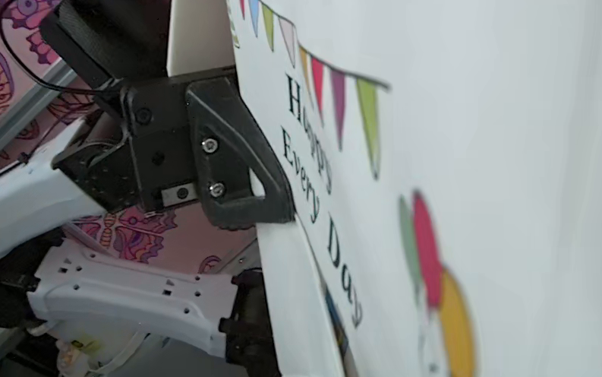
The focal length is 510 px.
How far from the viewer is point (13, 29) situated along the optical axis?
0.661 m

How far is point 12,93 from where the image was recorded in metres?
0.700

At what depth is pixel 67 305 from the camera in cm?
51.1

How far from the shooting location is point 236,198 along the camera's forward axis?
0.773 feet

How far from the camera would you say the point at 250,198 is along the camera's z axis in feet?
0.722

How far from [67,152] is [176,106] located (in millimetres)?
172

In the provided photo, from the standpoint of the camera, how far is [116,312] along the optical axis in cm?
51.4

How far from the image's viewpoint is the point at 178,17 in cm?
22.6

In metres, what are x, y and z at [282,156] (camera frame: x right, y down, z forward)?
(-0.006, -0.011, 0.179)

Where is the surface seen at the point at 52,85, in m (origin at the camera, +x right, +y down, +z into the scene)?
(-0.326, -0.129, 0.676)

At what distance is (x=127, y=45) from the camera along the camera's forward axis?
287mm

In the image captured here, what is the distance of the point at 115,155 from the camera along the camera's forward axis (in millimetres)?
338

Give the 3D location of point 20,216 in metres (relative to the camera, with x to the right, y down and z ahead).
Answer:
(-0.224, 0.018, 0.421)
